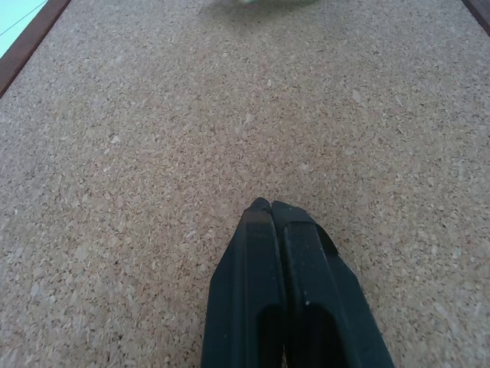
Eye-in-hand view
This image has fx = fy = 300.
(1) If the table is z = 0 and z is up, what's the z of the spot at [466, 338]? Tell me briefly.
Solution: Its height is 0.0 centimeters.
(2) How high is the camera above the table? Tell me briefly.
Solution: It's 9.6 centimeters up.
